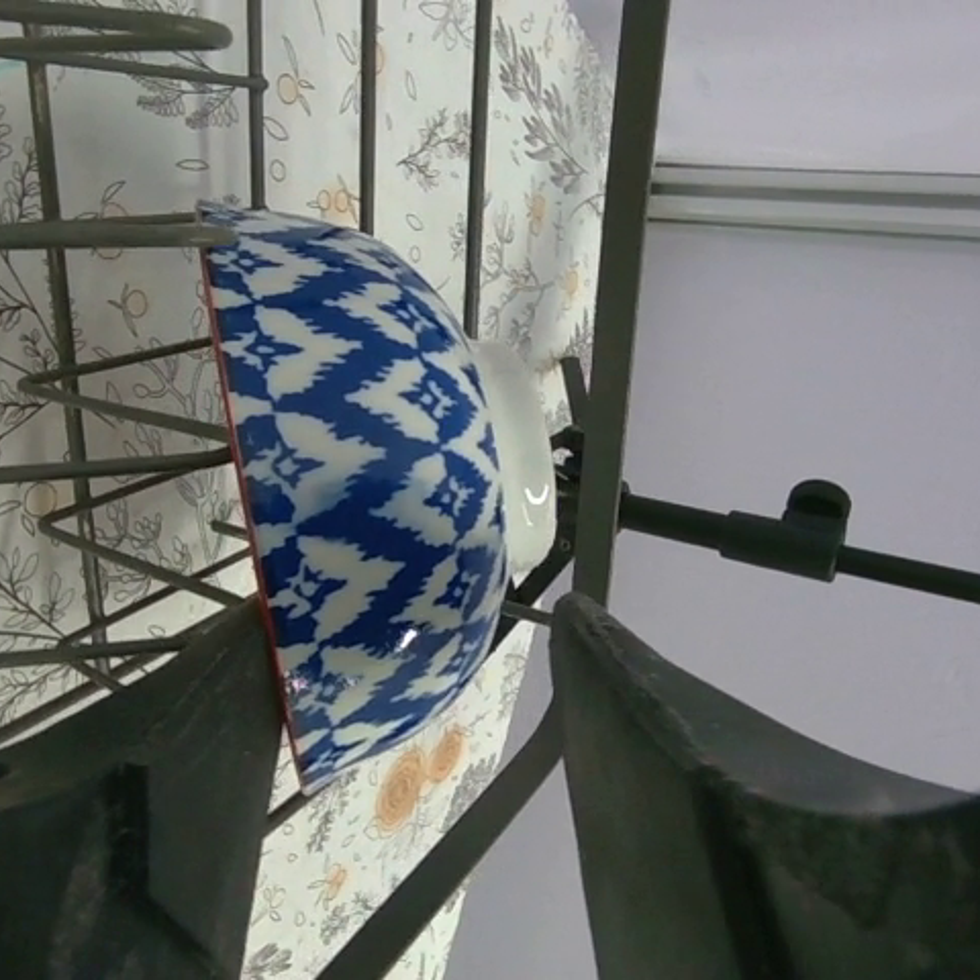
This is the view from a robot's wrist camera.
(1) I'd like the real length of the blue-and-white patterned bowl, please.
Solution: Roughly 83 millimetres.
(2) Give me the depth of the blue-and-white patterned bowl.
Solution: Roughly 122 millimetres.
